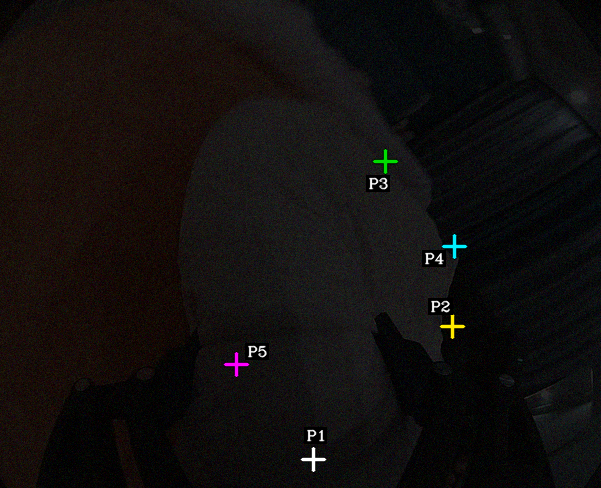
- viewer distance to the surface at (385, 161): 0.982 meters
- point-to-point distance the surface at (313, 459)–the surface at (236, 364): 0.045 meters
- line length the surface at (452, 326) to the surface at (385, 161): 0.712 meters
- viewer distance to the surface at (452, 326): 0.586 meters
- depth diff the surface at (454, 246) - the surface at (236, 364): 1.393 meters
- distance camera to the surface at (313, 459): 0.057 meters
